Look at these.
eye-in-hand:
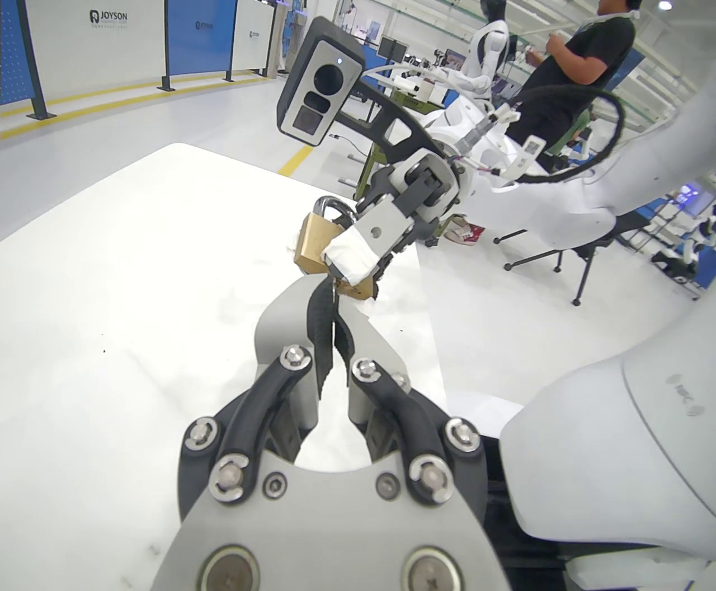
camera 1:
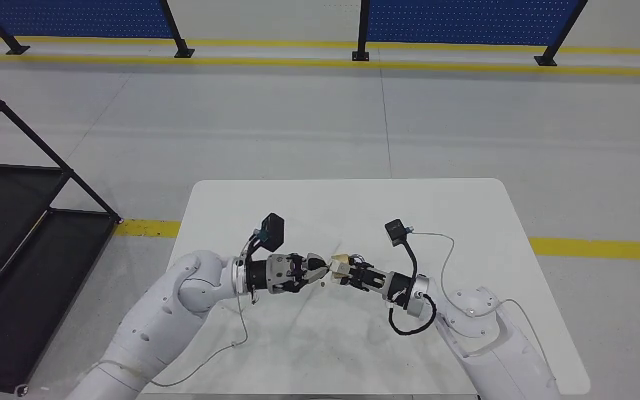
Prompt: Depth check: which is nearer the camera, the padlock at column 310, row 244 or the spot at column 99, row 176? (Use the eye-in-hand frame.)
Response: The padlock at column 310, row 244

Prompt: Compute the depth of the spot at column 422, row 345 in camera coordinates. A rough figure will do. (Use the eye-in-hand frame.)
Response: 0.39 metres

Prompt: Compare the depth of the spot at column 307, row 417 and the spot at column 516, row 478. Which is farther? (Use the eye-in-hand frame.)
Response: The spot at column 516, row 478

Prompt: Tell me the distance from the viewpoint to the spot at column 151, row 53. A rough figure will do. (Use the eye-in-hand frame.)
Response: 2.34 metres

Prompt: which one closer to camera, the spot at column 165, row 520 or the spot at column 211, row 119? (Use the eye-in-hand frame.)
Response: The spot at column 165, row 520

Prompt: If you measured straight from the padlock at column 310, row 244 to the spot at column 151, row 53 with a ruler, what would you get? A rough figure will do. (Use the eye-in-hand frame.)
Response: 3.67 metres

